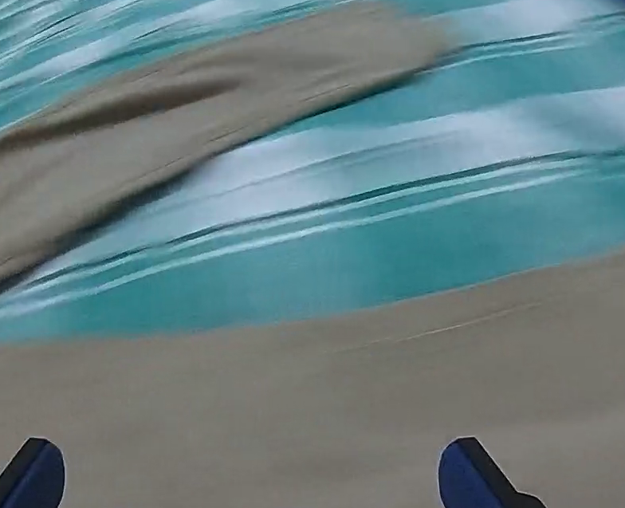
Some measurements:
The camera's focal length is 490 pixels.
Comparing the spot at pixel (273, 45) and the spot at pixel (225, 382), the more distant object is the spot at pixel (273, 45).
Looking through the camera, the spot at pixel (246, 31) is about nineteen inches away.
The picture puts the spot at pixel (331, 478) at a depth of seven inches.
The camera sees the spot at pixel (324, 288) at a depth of ten inches.
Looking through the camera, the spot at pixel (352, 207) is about eleven inches away.
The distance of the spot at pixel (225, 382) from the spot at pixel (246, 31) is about sixteen inches.
